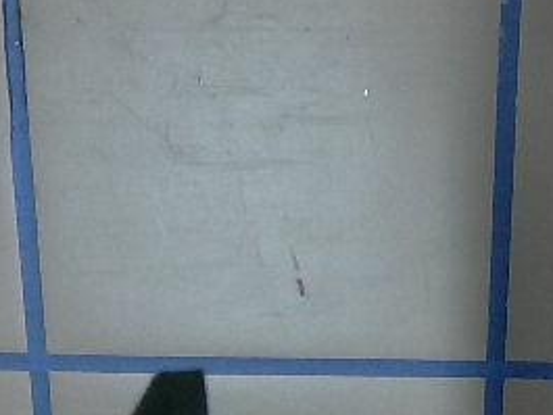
Which object, pixel [9, 322] or pixel [531, 40], has more distance to the camera?
pixel [9, 322]
Give me the depth of pixel [111, 99]. Give it in cm.
around 49.4 cm
Can you tell how far pixel [455, 165] is from the camera in cm?
around 47.9 cm
